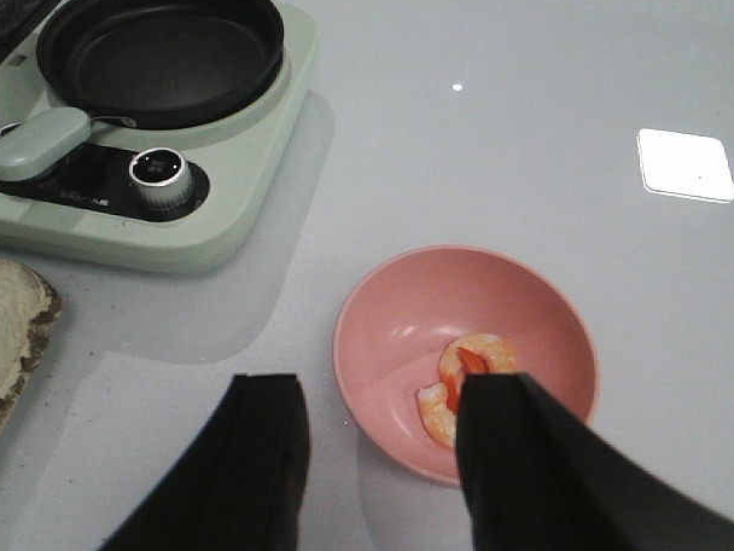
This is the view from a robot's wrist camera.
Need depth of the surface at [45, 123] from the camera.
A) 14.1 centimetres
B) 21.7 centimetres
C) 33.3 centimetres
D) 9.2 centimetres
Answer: C
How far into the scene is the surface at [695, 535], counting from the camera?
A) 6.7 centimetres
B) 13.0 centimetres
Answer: A
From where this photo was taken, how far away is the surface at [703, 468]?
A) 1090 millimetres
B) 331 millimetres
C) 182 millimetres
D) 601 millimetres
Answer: B
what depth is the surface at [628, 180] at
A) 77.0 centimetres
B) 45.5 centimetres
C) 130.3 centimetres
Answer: B
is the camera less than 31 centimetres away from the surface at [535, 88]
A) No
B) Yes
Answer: A
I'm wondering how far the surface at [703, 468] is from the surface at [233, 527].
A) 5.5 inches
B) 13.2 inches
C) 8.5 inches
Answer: B
